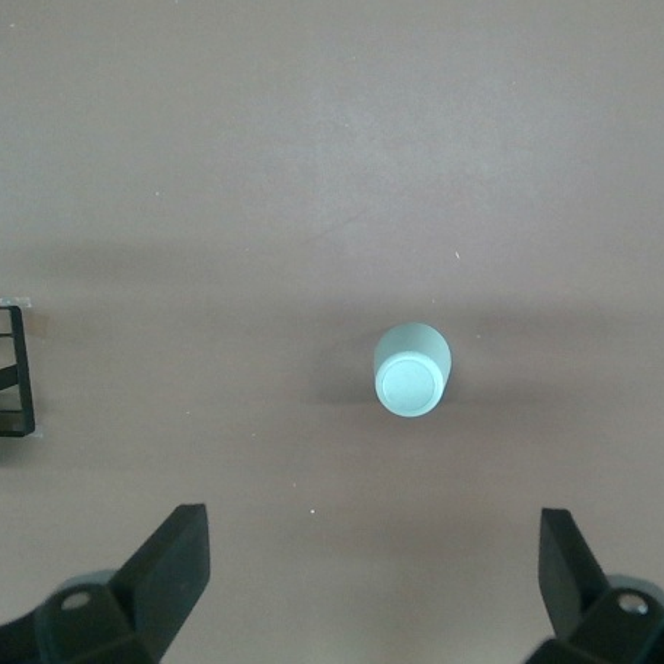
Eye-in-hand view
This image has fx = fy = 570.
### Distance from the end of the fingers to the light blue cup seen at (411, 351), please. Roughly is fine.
Approximately 12 in.

